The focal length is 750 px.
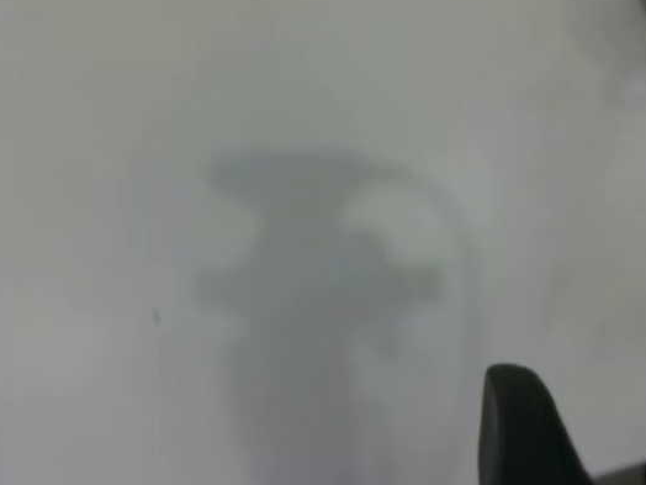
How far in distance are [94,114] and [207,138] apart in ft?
0.26

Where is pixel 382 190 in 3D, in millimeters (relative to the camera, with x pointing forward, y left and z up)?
(521, -41, 36)

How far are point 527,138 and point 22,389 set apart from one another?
0.40 m

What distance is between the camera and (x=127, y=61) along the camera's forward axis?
52.3 centimetres

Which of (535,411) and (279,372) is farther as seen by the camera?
(279,372)

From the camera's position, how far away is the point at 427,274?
525 mm

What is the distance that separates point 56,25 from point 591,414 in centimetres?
45.6

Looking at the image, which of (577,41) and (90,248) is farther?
(90,248)

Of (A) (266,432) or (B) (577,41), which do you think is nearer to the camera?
(B) (577,41)

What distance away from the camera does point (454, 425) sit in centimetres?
53.5

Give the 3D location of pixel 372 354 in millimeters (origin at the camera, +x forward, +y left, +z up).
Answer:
(533, -35, -80)

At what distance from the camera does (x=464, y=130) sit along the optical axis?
0.51m

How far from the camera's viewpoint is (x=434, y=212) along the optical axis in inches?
20.50

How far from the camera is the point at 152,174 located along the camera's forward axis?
0.53 meters

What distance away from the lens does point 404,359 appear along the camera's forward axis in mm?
532

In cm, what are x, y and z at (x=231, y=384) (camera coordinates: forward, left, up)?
(54.1, 6.6, -10.2)

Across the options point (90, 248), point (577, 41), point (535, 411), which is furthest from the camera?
point (90, 248)

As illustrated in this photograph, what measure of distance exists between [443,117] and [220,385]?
0.804ft

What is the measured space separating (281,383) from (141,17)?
27.1 cm

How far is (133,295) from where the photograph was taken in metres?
0.54

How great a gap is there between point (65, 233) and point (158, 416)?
0.477ft

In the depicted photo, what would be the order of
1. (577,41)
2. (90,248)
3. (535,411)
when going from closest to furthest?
(535,411) < (577,41) < (90,248)

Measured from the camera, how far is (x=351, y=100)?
1.695 ft
